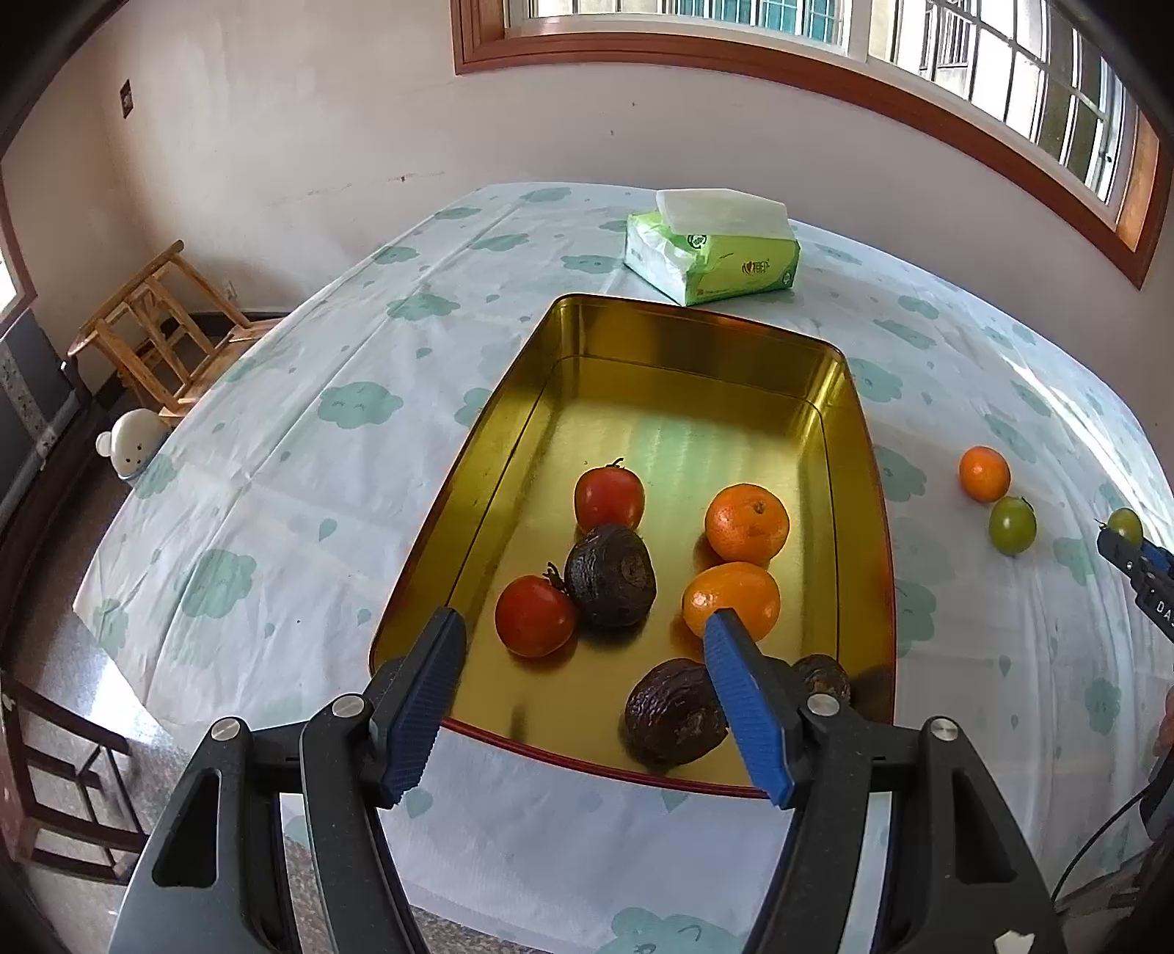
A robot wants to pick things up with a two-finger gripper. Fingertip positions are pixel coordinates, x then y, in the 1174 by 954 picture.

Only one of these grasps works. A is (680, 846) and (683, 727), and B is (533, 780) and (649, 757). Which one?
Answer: A

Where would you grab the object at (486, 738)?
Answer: [[594, 808], [613, 738]]

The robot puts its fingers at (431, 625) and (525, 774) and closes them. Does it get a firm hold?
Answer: No

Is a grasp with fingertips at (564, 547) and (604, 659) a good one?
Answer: Yes

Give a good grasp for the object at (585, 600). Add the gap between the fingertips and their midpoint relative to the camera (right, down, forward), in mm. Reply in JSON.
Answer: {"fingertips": [[555, 546], [599, 665]], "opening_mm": 57, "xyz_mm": [-3, 43, 183]}

